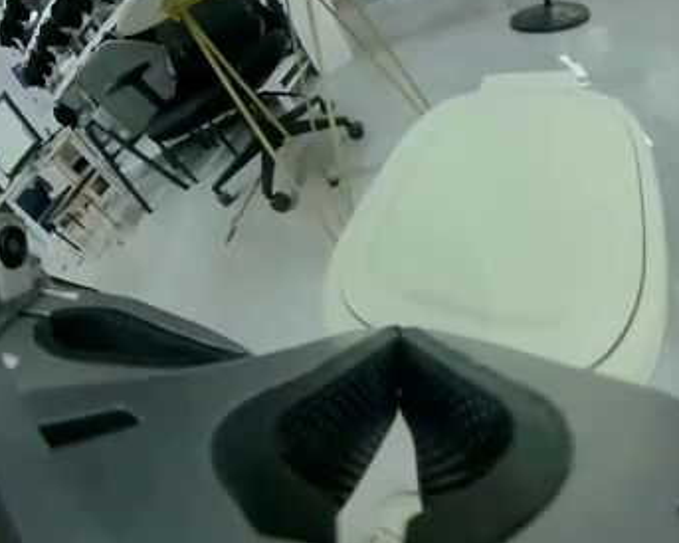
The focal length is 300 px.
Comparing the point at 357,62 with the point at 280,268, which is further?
the point at 357,62

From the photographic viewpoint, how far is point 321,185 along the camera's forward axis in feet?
3.292

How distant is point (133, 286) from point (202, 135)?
116.8cm

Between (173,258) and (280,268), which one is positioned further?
(173,258)

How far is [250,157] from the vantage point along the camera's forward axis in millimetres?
1159

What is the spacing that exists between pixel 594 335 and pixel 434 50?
1.601 m

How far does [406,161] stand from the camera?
0.232 metres

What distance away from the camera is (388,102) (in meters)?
1.097

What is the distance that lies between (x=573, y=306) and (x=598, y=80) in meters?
1.046

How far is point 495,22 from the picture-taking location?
42.12 inches

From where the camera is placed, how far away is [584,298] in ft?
0.403

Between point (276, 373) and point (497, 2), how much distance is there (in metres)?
2.067

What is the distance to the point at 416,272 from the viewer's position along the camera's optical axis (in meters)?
0.181

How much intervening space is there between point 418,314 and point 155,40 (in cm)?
192.8

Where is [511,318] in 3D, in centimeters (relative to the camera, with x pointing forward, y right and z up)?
(14.1, 8.6, -2.8)

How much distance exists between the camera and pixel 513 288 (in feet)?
0.479

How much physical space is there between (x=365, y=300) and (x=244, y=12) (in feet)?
4.142

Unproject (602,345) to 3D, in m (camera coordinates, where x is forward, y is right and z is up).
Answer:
(0.110, 0.118, -0.043)

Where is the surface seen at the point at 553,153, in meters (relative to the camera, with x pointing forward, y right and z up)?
(0.165, 0.151, 0.077)

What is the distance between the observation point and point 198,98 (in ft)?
2.460

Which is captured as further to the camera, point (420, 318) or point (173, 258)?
point (173, 258)
